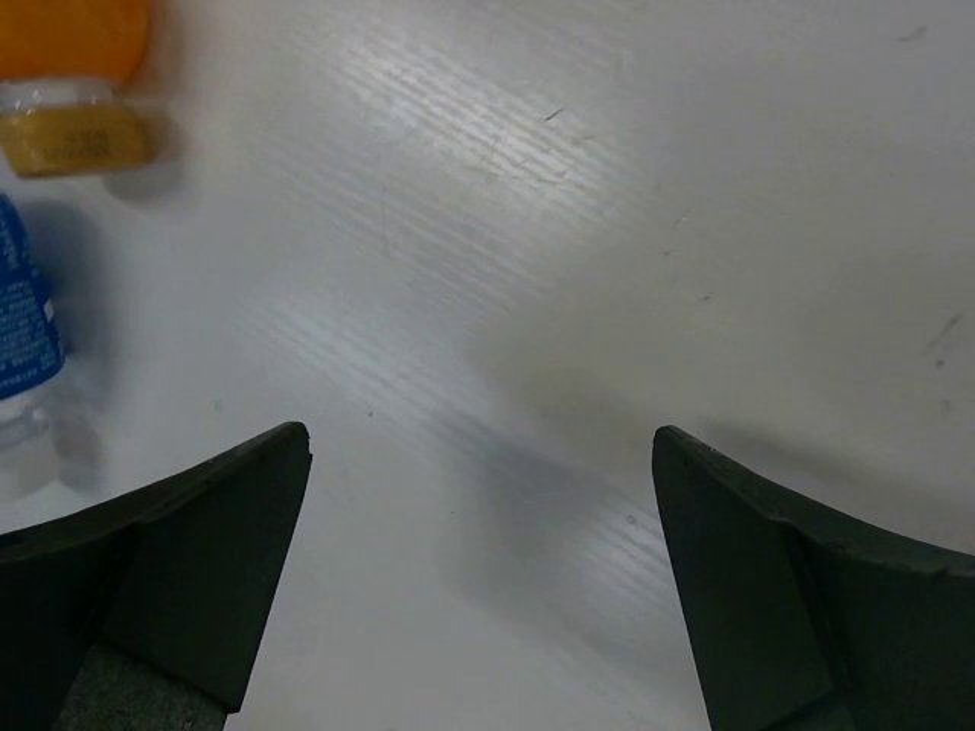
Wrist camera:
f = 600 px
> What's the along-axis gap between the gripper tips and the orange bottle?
Around 10.3cm
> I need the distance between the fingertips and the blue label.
Around 17.9cm
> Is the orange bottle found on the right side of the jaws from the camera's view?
No
